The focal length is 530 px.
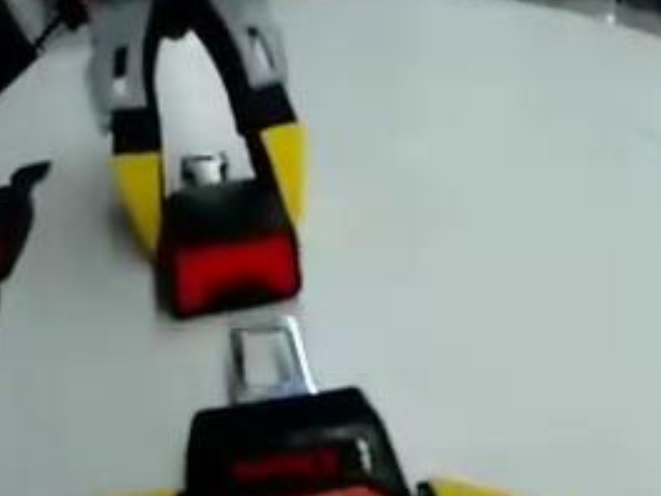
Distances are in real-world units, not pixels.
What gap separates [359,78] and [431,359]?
1.228 feet

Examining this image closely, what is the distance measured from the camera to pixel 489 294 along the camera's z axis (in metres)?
0.199

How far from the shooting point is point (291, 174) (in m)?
0.227

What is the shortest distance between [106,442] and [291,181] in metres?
0.132

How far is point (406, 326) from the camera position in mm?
184

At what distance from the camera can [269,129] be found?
22.5 centimetres

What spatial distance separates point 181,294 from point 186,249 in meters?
0.016

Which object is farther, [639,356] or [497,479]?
[639,356]

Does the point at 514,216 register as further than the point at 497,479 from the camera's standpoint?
Yes

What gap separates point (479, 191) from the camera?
10.84 inches

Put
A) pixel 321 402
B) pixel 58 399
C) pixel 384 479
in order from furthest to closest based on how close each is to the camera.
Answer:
1. pixel 58 399
2. pixel 321 402
3. pixel 384 479

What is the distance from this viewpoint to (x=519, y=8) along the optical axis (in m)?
1.062

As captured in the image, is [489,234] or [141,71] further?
[489,234]

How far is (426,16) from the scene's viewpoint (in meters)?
0.898

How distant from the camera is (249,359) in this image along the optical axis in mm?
165

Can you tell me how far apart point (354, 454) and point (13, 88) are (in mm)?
717

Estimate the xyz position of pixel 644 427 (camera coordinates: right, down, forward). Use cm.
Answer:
(9.9, 5.4, 13.7)

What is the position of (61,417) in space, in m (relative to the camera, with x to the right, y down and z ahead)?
(-0.085, 0.054, 0.147)

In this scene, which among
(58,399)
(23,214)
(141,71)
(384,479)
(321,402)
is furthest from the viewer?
(23,214)

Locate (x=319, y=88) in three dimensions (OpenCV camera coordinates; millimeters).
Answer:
(-9, -143, 462)

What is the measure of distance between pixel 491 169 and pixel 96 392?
0.243 metres

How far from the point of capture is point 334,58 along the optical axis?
0.573 metres

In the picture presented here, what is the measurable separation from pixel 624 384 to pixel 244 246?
139 millimetres
